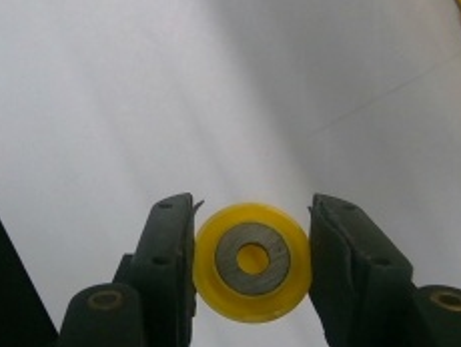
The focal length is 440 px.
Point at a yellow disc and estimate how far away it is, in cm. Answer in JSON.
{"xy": [261, 305], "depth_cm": 8.8}
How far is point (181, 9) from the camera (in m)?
0.298
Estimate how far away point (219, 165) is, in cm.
29.6
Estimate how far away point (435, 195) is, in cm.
29.0
